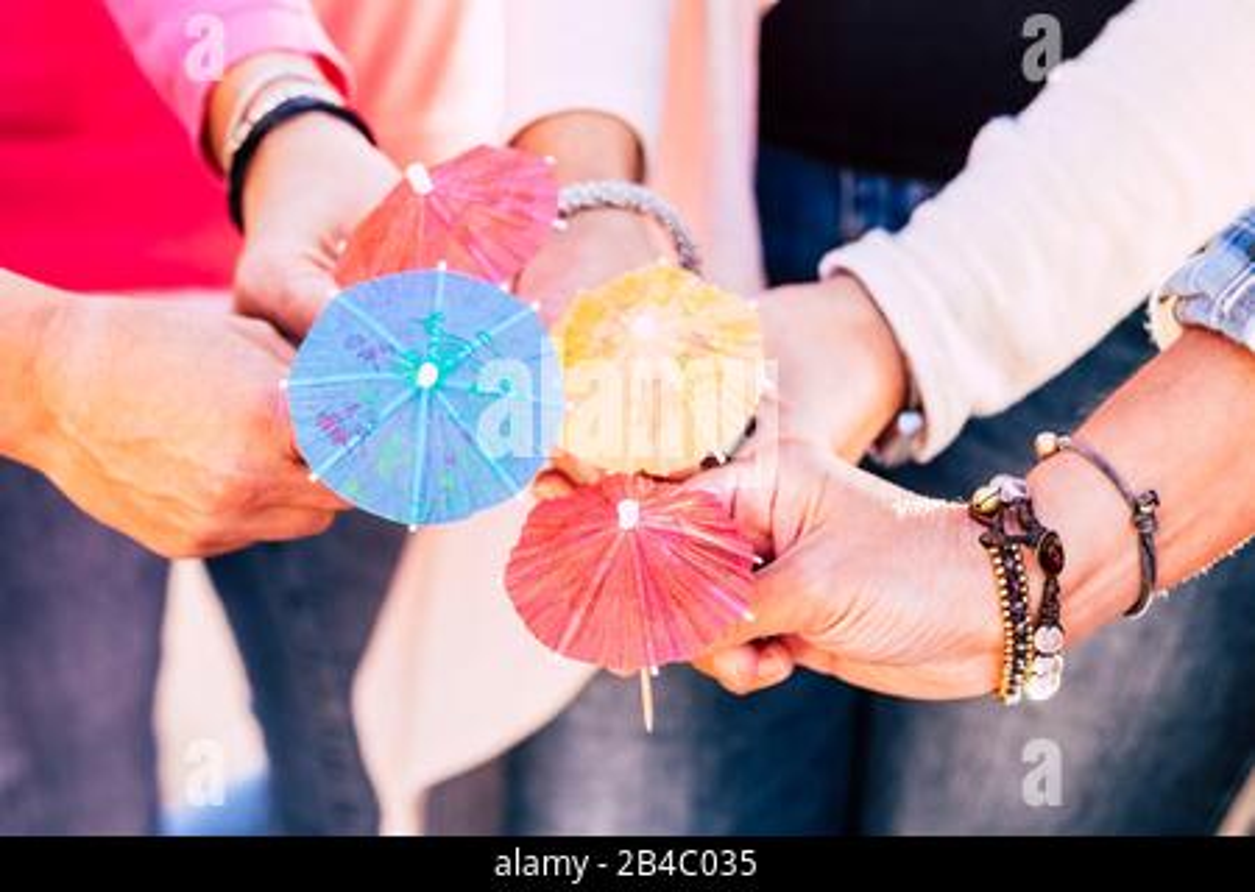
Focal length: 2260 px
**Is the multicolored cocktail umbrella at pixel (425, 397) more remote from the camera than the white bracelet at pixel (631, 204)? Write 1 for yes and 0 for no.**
0

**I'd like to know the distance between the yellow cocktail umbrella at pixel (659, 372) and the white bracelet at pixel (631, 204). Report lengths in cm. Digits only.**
8.9

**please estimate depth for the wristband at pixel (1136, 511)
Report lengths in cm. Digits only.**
65.5

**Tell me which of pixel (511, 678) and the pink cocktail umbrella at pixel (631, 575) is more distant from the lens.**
pixel (511, 678)

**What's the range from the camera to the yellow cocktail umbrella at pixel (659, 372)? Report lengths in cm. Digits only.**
67.7

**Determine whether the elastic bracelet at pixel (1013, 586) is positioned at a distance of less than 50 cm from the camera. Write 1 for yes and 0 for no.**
0

